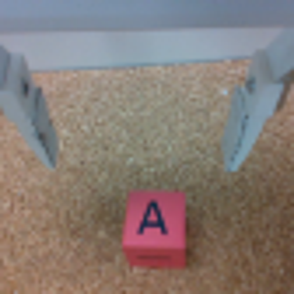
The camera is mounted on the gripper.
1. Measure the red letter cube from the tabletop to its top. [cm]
3.5 centimeters
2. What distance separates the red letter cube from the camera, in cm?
20.8 centimeters
